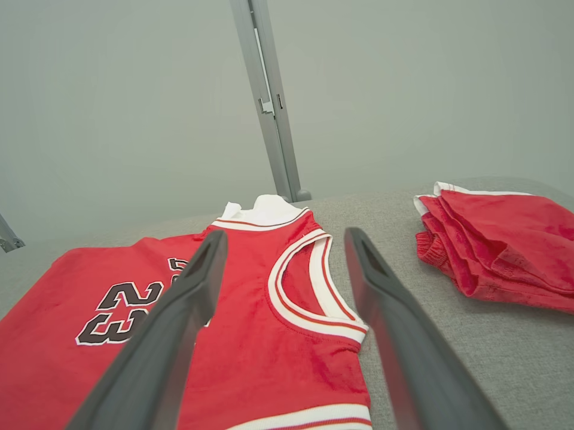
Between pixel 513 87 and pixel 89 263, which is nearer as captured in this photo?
pixel 89 263

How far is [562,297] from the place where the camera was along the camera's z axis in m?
0.224

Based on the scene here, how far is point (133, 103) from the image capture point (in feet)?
2.338

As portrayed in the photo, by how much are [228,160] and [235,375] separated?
0.620 metres

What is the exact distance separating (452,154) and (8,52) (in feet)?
3.697

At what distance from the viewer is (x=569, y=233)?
28.1 cm

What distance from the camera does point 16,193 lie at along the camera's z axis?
0.865 m

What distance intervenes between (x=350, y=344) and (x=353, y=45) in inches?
24.94

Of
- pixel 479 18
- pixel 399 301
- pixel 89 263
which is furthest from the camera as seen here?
pixel 479 18

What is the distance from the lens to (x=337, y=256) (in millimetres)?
340

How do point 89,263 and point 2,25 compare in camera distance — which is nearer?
point 89,263

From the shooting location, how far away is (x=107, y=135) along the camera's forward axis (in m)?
0.755

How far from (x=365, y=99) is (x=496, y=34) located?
292 millimetres

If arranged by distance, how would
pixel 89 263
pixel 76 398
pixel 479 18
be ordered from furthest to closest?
pixel 479 18, pixel 89 263, pixel 76 398

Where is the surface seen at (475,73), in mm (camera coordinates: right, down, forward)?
(416, -314, 650)

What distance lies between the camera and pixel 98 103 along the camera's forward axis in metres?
0.714

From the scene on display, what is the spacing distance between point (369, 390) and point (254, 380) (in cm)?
8.5

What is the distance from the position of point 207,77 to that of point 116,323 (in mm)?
578

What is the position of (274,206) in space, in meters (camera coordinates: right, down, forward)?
(-0.021, -0.014, 0.476)

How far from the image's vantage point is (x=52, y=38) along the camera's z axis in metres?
0.641

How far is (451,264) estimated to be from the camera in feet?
0.856

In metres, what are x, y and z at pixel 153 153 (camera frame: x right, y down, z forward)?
(-0.361, -0.166, 0.776)

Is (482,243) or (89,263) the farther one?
(89,263)
